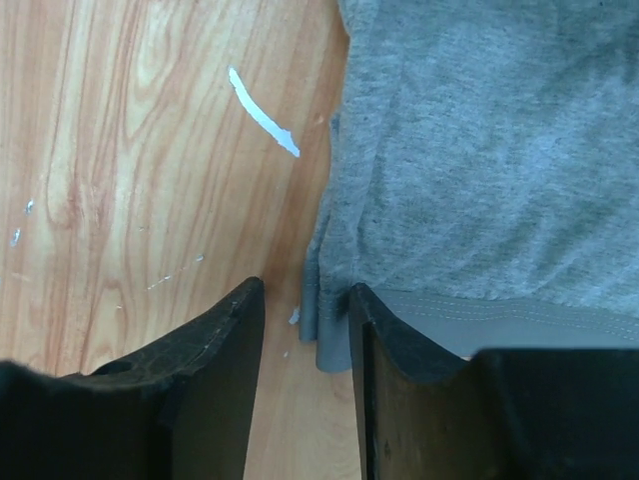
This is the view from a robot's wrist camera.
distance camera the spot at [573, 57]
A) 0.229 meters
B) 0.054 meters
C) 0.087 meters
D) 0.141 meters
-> D
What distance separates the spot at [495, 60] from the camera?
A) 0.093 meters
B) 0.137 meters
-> B
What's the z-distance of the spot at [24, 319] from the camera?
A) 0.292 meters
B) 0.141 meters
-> B
